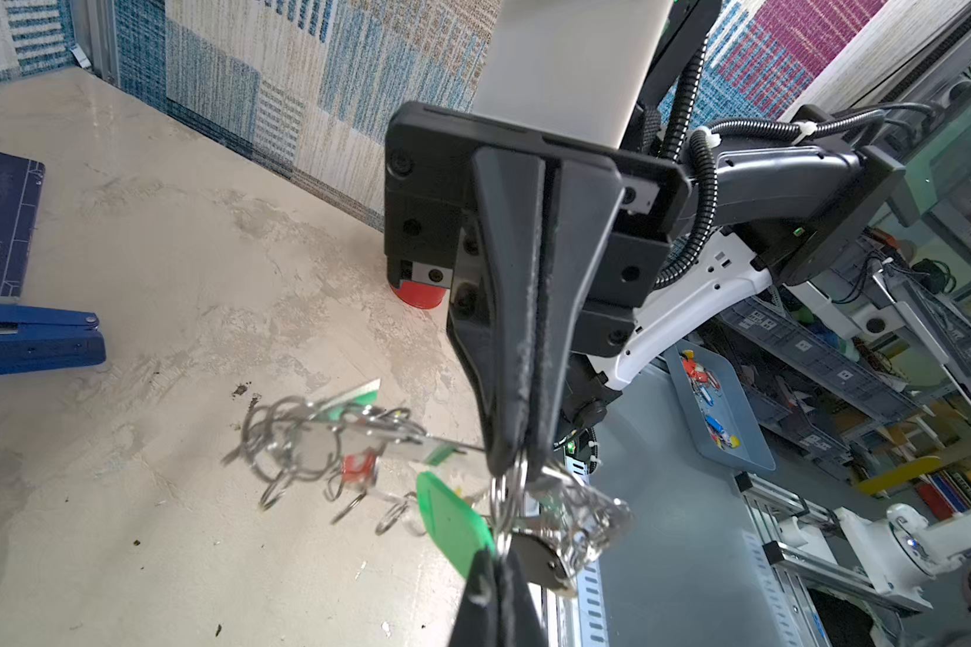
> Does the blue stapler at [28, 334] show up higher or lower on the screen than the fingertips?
higher
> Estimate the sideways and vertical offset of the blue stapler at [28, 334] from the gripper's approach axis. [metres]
left 0.363m and down 0.048m
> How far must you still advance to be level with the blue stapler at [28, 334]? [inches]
8.8in
